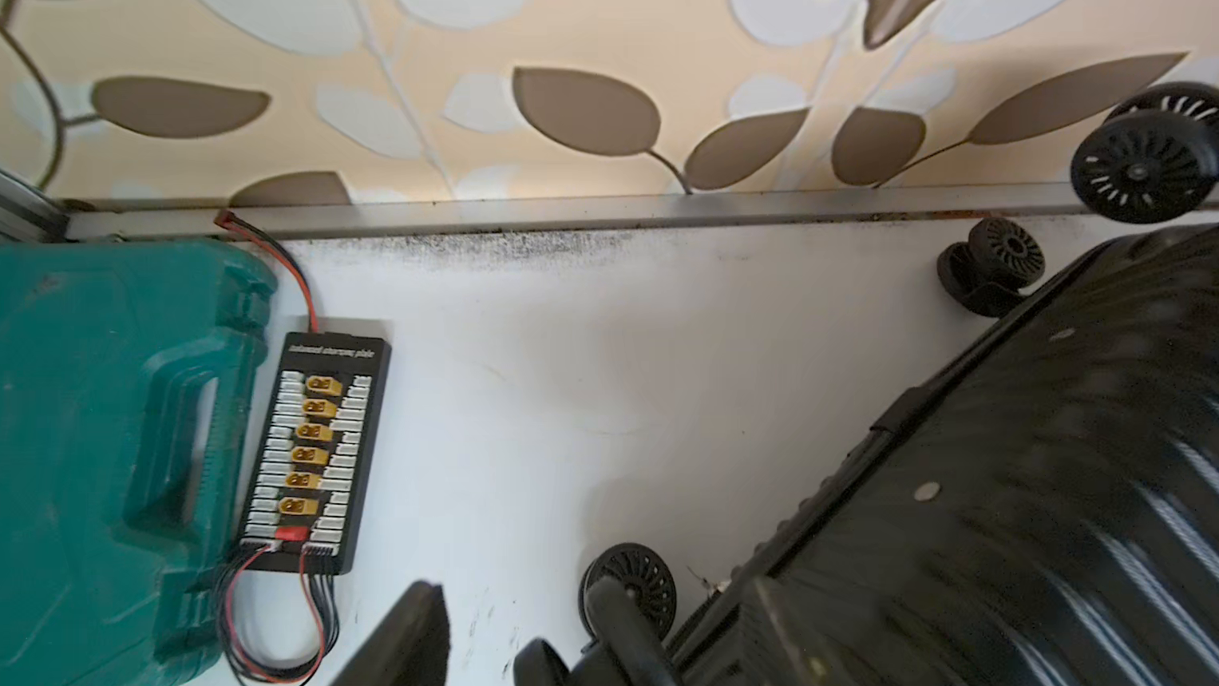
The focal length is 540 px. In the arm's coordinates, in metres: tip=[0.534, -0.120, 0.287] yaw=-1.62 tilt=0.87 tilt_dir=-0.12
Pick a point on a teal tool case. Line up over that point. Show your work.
Teal tool case: pixel (31, 548)
Where the gripper would land: (561, 563)
Gap right in the picture ≈ -0.280 m
Gap up in the picture ≈ 0.007 m
Picture right, in the arm's axes = (cos(yaw), sin(yaw)) = (cos(-1.62), sin(-1.62)) = (-0.049, -0.999)
Picture up, in the arm's axes = (-sin(yaw), cos(yaw)) = (0.999, -0.049)
Move = gap right × picture right + gap up × picture up = -0.280 × (-0.049, -0.999) + 0.007 × (0.999, -0.049) = (0.021, 0.279) m
Target = tip + move = (0.534, -0.120) + (0.021, 0.279) = (0.555, 0.159) m
Distance to move = √(0.021² + 0.279²) = 0.280 m
Already lined up (within 0.02 m)? 0.280 ≥ 0.02, so no
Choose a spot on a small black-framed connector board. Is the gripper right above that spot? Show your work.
Small black-framed connector board: pixel (302, 511)
Where the gripper would land: (561, 563)
Gap right in the picture ≈ -0.158 m
Gap up in the picture ≈ 0.027 m
Picture right, in the arm's axes = (cos(yaw), sin(yaw)) = (cos(-1.62), sin(-1.62)) = (-0.049, -0.999)
Picture up, in the arm's axes = (-sin(yaw), cos(yaw)) = (0.999, -0.049)
Move = gap right × picture right + gap up × picture up = -0.158 × (-0.049, -0.999) + 0.027 × (0.999, -0.049) = (0.035, 0.157) m
Target = tip + move = (0.534, -0.120) + (0.035, 0.157) = (0.569, 0.037) m
Distance to move = √(0.035² + 0.157²) = 0.161 m
Lined up (within 0.02 m)? 0.161 ≥ 0.02, so no
